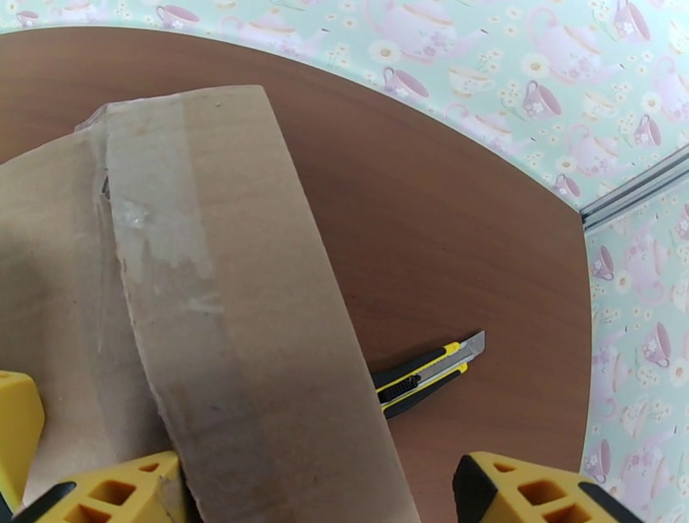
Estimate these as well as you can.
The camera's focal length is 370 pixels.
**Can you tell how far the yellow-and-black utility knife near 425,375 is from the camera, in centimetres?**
29.5 cm

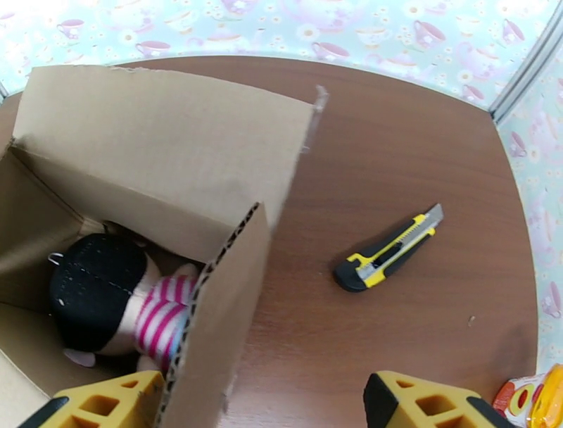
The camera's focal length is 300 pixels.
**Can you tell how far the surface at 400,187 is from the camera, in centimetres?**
34.8 cm

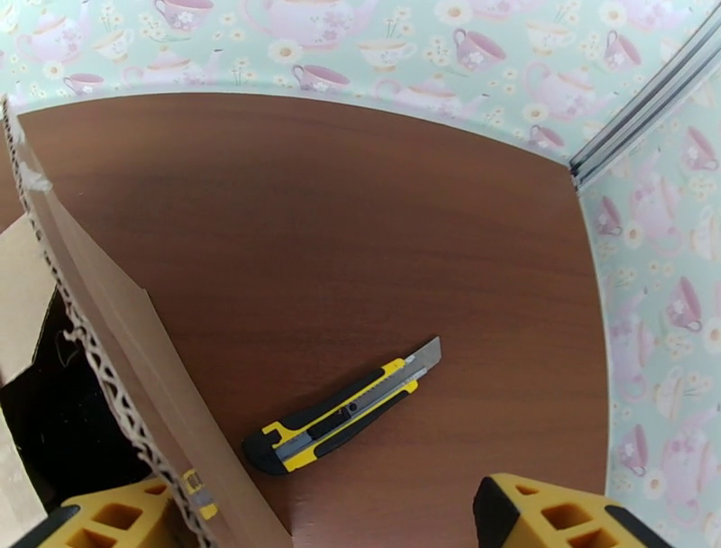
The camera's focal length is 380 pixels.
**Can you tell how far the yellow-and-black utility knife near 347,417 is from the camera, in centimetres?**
27.4 cm

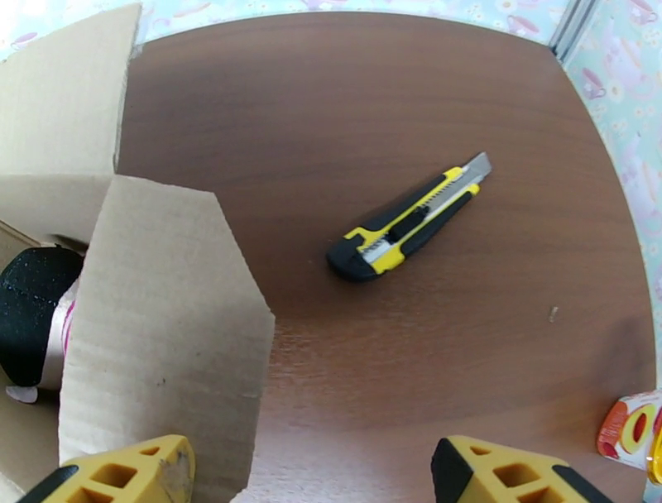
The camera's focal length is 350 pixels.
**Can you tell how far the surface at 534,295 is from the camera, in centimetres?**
25.0 cm

